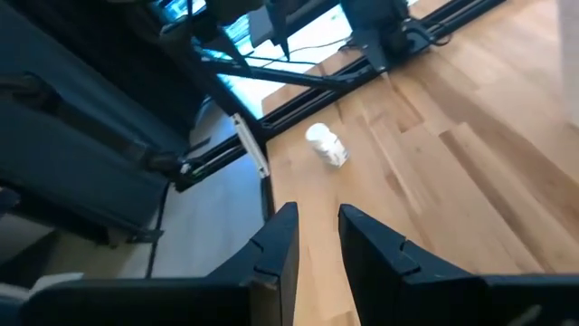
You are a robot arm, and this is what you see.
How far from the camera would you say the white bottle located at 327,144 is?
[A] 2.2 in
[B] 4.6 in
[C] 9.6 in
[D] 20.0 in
[D] 20.0 in

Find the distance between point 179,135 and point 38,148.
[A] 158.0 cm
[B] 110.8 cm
[B] 110.8 cm

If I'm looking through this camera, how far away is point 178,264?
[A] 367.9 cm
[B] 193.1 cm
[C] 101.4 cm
[B] 193.1 cm

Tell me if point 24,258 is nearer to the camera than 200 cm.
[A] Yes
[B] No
[B] No

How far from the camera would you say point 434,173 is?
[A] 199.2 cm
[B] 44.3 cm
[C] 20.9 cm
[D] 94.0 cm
[B] 44.3 cm

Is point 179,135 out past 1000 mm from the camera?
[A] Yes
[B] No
[A] Yes

